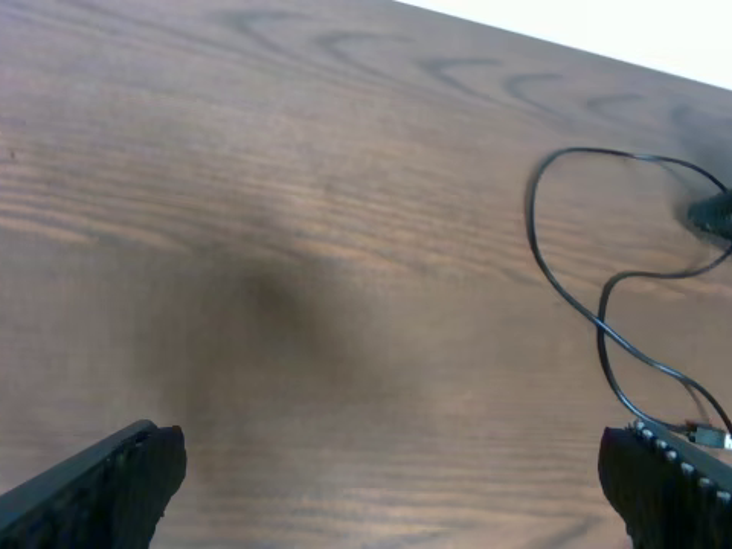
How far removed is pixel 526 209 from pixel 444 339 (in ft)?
0.543

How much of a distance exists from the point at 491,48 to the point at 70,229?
0.464 meters

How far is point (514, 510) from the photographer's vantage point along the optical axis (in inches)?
12.56

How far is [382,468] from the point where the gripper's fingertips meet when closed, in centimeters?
23.4

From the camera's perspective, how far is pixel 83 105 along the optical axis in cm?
38.2

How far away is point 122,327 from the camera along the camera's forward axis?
314mm

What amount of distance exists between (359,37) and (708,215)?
0.395 meters

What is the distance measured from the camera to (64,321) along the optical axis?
0.307 metres

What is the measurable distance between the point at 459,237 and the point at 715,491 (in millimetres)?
353

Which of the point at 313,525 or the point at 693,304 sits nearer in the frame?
the point at 313,525

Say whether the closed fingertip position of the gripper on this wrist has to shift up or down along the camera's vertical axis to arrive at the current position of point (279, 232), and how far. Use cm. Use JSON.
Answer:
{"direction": "up", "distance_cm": 6.5}

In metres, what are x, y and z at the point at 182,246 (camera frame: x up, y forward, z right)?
(0.019, 0.348, -0.126)

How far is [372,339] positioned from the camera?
0.352 metres

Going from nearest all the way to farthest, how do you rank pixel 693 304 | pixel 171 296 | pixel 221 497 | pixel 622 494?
1. pixel 622 494
2. pixel 221 497
3. pixel 171 296
4. pixel 693 304

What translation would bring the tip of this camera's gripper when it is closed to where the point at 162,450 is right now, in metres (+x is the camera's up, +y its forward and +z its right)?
(-0.002, 0.008, -0.046)

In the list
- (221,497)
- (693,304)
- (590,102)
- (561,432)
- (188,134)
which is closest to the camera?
(221,497)

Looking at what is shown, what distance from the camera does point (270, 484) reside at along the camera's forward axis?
292 millimetres

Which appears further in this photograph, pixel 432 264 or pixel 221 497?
pixel 432 264

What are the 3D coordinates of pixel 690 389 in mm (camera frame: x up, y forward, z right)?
(-98, 402, 275)

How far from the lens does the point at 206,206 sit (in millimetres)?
368

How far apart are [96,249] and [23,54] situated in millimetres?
183

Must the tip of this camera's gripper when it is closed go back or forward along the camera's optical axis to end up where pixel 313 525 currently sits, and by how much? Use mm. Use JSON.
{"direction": "forward", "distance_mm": 193}

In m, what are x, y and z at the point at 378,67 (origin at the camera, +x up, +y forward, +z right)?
(0.204, 0.489, 0.014)

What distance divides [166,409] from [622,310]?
370 mm

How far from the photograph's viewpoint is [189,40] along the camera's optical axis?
1.447 ft

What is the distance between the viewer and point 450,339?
0.366 m

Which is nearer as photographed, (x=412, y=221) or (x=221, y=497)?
(x=221, y=497)
